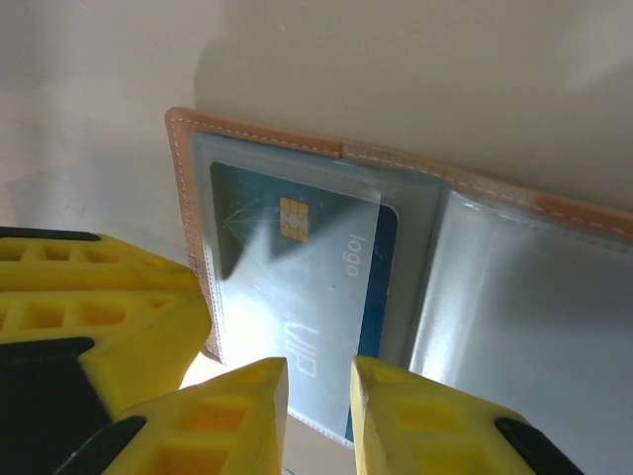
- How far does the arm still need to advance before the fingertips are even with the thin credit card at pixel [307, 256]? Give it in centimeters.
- 1.6 cm.
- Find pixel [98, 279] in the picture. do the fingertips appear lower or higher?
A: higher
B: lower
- B
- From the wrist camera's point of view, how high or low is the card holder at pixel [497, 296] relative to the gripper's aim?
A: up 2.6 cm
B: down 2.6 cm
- A
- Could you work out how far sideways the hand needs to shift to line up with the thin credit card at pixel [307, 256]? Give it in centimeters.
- Left 0.3 cm.
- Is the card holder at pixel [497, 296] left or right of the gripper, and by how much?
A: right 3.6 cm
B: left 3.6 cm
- A
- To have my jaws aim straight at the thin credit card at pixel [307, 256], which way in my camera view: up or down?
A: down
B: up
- B
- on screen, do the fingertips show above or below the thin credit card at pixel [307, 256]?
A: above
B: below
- B
